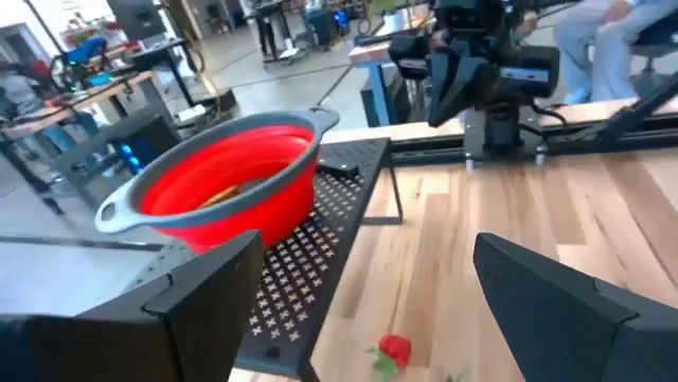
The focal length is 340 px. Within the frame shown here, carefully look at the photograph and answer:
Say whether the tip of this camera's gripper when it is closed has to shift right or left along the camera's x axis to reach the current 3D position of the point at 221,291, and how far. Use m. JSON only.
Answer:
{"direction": "left", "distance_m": 0.037}

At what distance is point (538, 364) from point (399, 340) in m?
0.282

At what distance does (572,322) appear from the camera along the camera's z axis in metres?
0.068

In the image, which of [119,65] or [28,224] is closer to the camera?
[28,224]

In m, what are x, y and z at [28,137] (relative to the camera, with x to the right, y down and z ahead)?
(-2.471, -0.445, 2.677)

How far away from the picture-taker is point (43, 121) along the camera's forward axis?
2.616m

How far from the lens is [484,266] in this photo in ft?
0.333

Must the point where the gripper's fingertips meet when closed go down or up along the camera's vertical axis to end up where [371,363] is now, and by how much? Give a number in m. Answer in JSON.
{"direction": "down", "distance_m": 0.156}

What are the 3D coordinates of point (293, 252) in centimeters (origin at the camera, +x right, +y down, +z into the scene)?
(-4.3, 5.3, 31.5)

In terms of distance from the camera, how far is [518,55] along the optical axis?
0.332 meters

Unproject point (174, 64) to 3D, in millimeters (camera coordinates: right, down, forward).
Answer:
(-1838, -1426, 3748)

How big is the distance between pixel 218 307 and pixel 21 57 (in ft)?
14.418

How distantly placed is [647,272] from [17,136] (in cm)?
359.9

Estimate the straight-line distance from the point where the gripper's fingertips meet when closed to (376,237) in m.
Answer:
0.406

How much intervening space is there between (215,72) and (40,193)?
2.909 m

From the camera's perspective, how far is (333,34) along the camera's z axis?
5.243m

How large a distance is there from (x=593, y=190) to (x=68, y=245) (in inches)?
126.40

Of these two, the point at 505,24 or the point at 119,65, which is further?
the point at 119,65

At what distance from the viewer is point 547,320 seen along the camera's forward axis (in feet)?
0.248

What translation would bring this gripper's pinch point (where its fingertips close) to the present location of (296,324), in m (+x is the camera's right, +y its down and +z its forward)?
(-0.043, 0.076, 0.140)

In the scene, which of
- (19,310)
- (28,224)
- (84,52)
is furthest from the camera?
(84,52)

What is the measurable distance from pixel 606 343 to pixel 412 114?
252.6 centimetres

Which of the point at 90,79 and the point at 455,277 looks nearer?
the point at 455,277

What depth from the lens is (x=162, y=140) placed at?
323.1 centimetres

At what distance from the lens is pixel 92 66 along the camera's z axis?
339.2 centimetres

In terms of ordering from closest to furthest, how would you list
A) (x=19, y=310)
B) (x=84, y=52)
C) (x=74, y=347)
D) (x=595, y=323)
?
1. (x=74, y=347)
2. (x=595, y=323)
3. (x=19, y=310)
4. (x=84, y=52)

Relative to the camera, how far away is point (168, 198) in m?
0.363
